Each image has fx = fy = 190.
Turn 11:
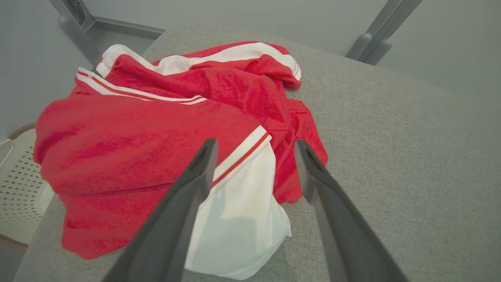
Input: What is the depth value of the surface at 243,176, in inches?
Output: 6.8 in
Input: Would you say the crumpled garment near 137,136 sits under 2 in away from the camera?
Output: No
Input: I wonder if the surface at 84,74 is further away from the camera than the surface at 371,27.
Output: No
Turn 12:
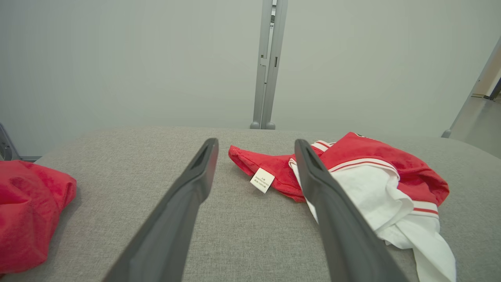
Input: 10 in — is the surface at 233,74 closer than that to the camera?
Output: No
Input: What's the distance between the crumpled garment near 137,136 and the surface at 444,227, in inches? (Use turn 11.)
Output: 13.8 in
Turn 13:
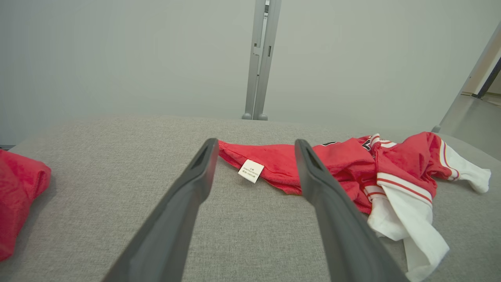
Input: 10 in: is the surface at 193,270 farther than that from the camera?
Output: No
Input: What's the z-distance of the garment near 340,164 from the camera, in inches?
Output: 9.4 in
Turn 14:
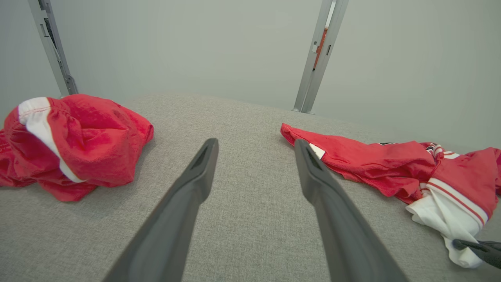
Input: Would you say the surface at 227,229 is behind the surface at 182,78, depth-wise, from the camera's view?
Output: No
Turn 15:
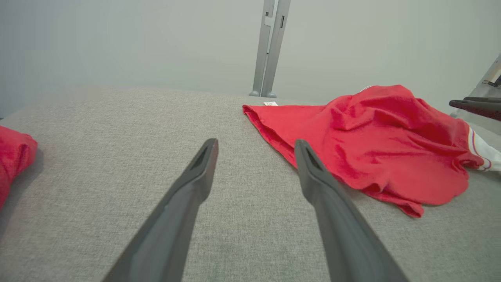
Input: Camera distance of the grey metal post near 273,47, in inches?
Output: 25.7 in
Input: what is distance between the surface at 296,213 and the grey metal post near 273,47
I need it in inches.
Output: 23.6 in
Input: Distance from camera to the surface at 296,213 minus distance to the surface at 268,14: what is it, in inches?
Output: -16.0 in
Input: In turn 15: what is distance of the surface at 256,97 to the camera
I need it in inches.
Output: 15.9 in
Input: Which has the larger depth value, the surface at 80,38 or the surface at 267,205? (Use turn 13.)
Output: The surface at 80,38
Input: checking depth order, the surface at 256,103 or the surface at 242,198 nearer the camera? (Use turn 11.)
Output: The surface at 242,198
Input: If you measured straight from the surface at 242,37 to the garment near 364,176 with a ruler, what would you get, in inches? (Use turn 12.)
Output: 23.2 in
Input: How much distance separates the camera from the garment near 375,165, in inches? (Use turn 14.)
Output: 10.1 in
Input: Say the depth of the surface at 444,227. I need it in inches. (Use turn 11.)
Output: 8.5 in
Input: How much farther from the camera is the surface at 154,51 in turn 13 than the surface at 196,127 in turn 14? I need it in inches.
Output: 11.4 in
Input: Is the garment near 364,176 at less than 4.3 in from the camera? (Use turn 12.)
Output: No
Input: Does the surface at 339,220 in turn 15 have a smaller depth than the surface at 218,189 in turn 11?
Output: Yes
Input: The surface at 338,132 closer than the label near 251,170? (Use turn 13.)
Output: No
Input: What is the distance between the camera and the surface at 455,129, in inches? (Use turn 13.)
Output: 38.9 in
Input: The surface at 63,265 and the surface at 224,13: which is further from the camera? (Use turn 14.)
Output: The surface at 224,13
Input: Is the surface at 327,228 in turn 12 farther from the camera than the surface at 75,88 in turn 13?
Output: No
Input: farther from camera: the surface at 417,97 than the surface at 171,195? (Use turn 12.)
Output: Yes
